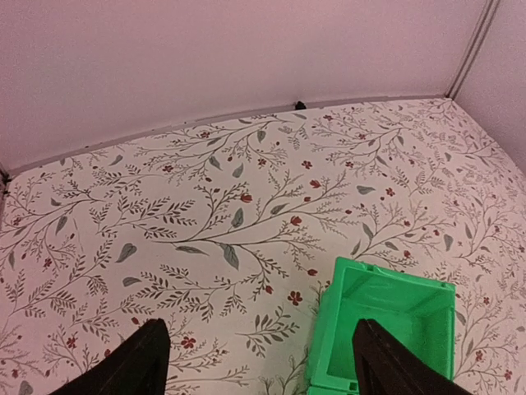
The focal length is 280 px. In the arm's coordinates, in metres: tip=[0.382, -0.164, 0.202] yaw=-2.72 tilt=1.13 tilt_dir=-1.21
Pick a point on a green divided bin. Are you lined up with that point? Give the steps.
Green divided bin: pixel (413, 306)
Where the gripper would land if lowered vertically: (238, 367)
Gap right in the image ≈ 0.196 m
Gap up in the image ≈ 0.051 m
Image right, in the arm's axes = (cos(yaw), sin(yaw)) = (cos(-2.72), sin(-2.72)) = (-0.912, -0.409)
Image up, in the arm's axes = (-sin(yaw), cos(yaw)) = (0.409, -0.912)
Move = gap right * image right + gap up * image up = 0.196 * (-0.912, -0.409) + 0.051 * (0.409, -0.912) = (-0.158, -0.127) m
Target = tip + move = (0.382, -0.164) + (-0.158, -0.127) = (0.224, -0.291) m
Distance to move = sqrt((-0.158)^2 + (-0.127)^2) = 0.203 m
Lined up (within 0.02 m)? 0.203 >= 0.02, so no
